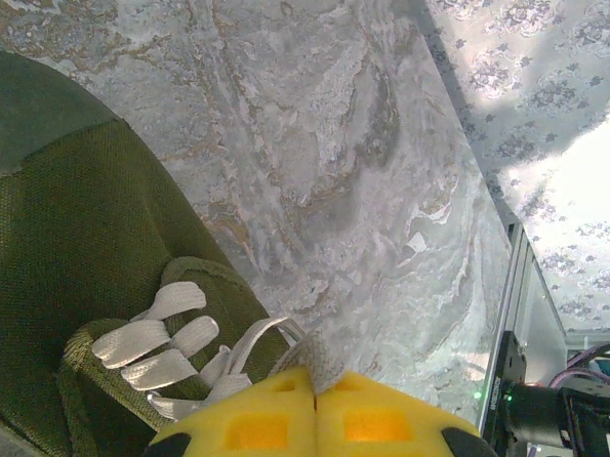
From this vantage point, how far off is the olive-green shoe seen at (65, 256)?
0.130 metres
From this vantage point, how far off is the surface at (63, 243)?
0.130 metres
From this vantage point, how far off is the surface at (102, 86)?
0.190 metres
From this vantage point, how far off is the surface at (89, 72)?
0.186 metres
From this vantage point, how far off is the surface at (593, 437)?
0.383 metres
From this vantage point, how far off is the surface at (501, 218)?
0.681 metres
